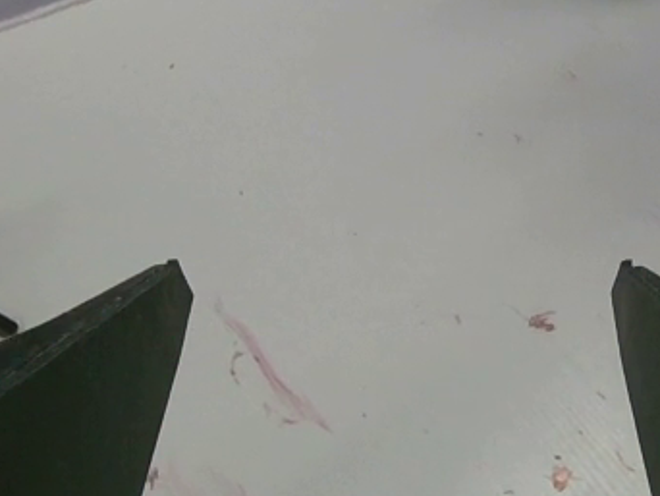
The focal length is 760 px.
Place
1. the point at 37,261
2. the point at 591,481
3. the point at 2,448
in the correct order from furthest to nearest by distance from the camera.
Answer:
the point at 37,261, the point at 591,481, the point at 2,448

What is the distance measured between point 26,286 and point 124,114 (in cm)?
15.3

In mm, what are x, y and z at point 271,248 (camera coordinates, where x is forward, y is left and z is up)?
(491, 36, 1)

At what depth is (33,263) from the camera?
0.500 metres

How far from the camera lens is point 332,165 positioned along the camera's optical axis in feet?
1.738

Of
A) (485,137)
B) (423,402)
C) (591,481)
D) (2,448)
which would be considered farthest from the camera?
(485,137)

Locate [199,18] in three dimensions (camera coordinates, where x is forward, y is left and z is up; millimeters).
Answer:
(643, 109, 194)

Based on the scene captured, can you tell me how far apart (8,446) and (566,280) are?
0.403 metres

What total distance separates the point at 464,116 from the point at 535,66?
0.084 metres

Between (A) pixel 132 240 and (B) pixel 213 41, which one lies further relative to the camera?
(B) pixel 213 41

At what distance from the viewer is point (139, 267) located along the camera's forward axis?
49.1 cm

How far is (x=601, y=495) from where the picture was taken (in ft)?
1.237

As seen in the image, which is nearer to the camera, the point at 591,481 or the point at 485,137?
the point at 591,481

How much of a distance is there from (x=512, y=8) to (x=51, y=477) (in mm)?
599

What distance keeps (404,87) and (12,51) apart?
31.9 centimetres

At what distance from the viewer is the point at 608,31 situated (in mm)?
595

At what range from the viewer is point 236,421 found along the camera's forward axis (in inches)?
16.63

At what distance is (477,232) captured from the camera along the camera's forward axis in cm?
48.4

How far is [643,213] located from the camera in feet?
1.575

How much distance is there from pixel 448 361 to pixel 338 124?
207mm

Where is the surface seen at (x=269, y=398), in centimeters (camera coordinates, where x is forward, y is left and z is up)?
(42.9, 3.2, -8.2)

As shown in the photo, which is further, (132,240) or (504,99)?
(504,99)

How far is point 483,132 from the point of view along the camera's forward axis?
53.6 centimetres
